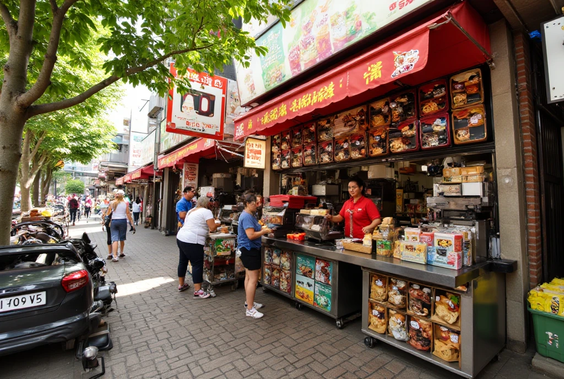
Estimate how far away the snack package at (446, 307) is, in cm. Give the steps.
Opposite edges: (447, 292), (447, 323)
Actual size ≈ 34.1 cm
Apparent size = 323 - 292 = 31 px
Focal length ≈ 250 px
Distance = focal length * actual size / apparent size = 250 * 34.1 / 31 = 275.0 cm
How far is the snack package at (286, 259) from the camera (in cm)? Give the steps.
Opposite edges: (286, 250), (285, 269)
Actual size ≈ 35.1 cm
Apparent size = sqrt((286 - 285)^2 + (269 - 250)^2) = 19 px
Distance = focal length * actual size / apparent size = 250 * 35.1 / 19 = 461.8 cm
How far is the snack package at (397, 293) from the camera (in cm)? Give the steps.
Opposite edges: (398, 279), (396, 308)
Actual size ≈ 36.0 cm
Apparent size = sqrt((398 - 396)^2 + (308 - 279)^2) = 29 px
Distance = focal length * actual size / apparent size = 250 * 36.0 / 29 = 310.3 cm
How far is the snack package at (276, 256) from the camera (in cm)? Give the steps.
Opposite edges: (276, 248), (275, 265)
Actual size ≈ 32.8 cm
Apparent size = sqrt((276 - 275)^2 + (265 - 248)^2) = 17 px
Distance = focal length * actual size / apparent size = 250 * 32.8 / 17 = 482.4 cm
